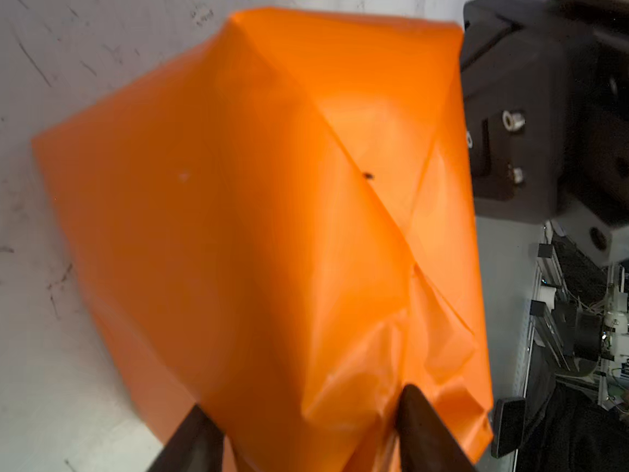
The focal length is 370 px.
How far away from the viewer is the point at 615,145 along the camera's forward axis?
10.9 centimetres

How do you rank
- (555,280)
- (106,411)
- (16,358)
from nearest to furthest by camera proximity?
(16,358), (106,411), (555,280)

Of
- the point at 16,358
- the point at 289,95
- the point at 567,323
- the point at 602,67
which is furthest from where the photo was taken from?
the point at 567,323

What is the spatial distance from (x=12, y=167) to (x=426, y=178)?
148 millimetres

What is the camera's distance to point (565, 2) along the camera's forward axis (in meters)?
0.12

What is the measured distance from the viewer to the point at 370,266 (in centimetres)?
7.6

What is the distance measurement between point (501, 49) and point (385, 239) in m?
0.09

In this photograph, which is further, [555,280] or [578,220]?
[555,280]

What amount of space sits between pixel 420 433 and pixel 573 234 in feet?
0.32

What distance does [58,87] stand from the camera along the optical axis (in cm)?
14.3

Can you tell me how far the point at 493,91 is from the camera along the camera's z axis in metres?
0.12

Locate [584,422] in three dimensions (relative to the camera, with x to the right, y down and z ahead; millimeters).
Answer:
(654, 416, 935)

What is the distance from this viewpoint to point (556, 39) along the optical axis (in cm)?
10.6

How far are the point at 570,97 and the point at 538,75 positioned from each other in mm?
13

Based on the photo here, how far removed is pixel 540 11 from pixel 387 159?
0.10m

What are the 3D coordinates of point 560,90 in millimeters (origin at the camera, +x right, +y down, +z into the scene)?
(75, -42, 109)

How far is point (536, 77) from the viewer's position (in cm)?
10.8

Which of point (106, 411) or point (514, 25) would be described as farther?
point (106, 411)

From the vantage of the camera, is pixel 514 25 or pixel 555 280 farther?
pixel 555 280

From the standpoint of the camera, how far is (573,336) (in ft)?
3.14

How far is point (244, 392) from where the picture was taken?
7.7 centimetres

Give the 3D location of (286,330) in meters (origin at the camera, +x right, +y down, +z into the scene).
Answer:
(-0.005, 0.016, 0.071)

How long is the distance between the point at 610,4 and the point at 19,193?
8.38 inches
